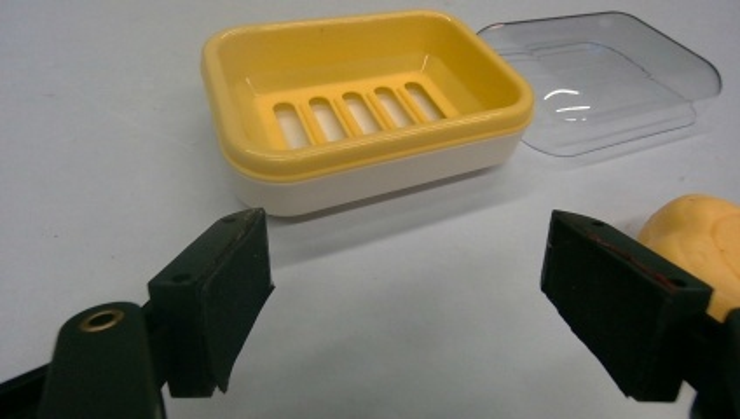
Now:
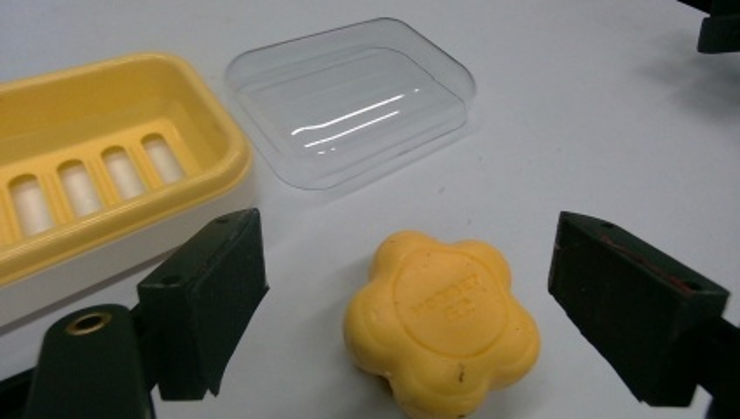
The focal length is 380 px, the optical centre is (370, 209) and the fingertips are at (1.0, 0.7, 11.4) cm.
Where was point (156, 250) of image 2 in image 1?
[426, 177]
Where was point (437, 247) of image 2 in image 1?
out of view
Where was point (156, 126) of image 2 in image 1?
[415, 76]
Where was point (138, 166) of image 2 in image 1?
[407, 105]
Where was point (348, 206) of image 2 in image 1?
[591, 176]
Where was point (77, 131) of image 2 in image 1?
[359, 69]
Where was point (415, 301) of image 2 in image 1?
out of view
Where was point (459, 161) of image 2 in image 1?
[696, 155]
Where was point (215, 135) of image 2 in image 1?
[494, 85]
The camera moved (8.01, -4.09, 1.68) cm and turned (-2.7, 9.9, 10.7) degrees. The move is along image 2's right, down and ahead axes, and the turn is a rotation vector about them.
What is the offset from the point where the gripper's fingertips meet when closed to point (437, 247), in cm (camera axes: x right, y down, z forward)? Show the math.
In image 1: out of view, so can't triangulate
Depth by eye ~ 13.4 cm
Right of the camera = (x - centre x) * depth / focal length = (437 - 370) * 13.4 / 380 = 2.4 cm
Down from the camera = (y - centre y) * depth / focal length = (247 - 209) * 13.4 / 380 = 1.3 cm
Offset = (right, down, depth) - fingertips = (2.4, 1.3, 13.4) - (1.0, 0.7, 11.4) = (1.4, 0.6, 2.0) cm
Between the fingers? no
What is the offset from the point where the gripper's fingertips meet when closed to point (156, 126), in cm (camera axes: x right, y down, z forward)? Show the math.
In image 1: (415, 76)
Lens distortion: small
Corrected for the turn = (415, 76) rotated by (2.7, -9.9, -10.7) degrees = (322, 56)
Shift in x = 322 - 156 = 166 px
Pixels from centre = 322 - 370 = -48 px
Depth = (focal length * move right - pixels from centre * move ahead) / shift = (380 * 8.01 - (-48) * 1.68) / 166 = (3043.8 - (-80.64)) / 166 = 3124.44 / 166 = 18.8 cm
Right of the camera = (x - centre x) * depth / focal length = (156 - 370) * 18.8 / 380 = -10.6 cm
Down from the camera = (y - centre y) * depth / focal length = (126 - 209) * 18.8 / 380 = -4.1 cm
Offset = (right, down, depth) - fingertips = (-10.6, -4.1, 18.8) - (1.0, 0.7, 11.4) = (-11.6, -4.8, 7.4) cm
Between the fingers? no
